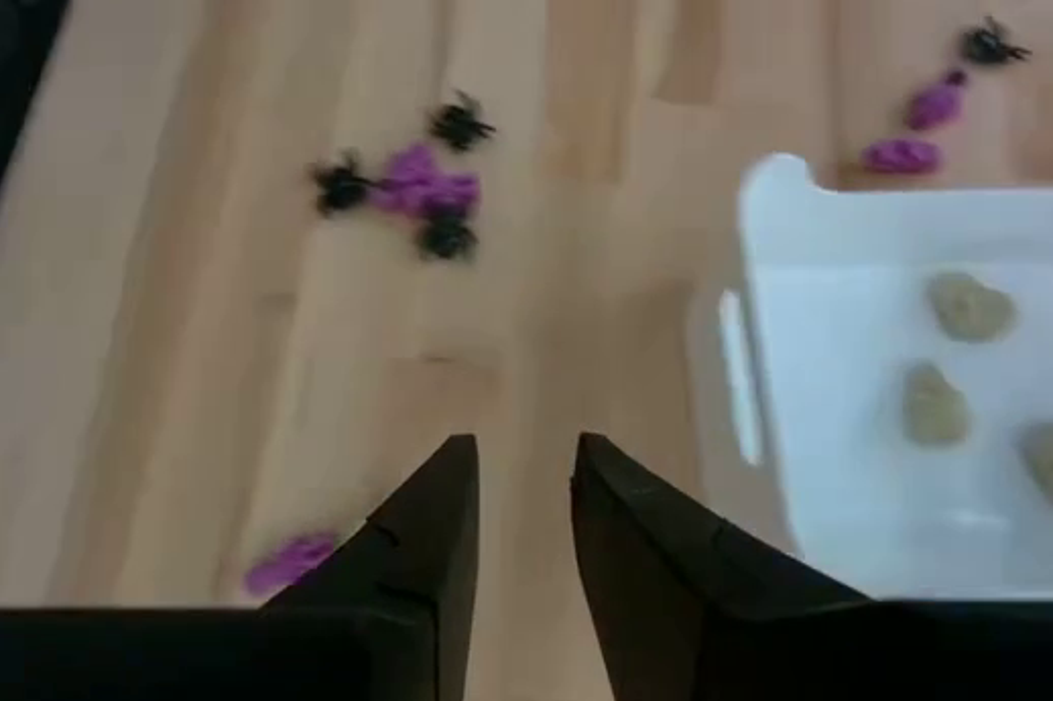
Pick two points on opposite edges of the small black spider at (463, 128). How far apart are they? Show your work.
Physical size ≈ 2.4 cm
Endpoints: (443, 105), (477, 143)
Size in pixels = √((477 - 443)² + (143 - 105)²) = 51 px
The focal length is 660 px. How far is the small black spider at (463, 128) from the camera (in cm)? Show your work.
Depth = focal length × physical size / size in pixels = 660 × 2.4 / 51 = 31.1 cm
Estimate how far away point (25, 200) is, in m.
0.288
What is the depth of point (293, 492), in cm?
25.6
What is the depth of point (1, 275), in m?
0.278
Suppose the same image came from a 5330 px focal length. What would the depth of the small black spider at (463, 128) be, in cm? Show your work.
Depth = focal length × physical size / size in pixels = 5330 × 2.4 / 51 = 250.8 cm
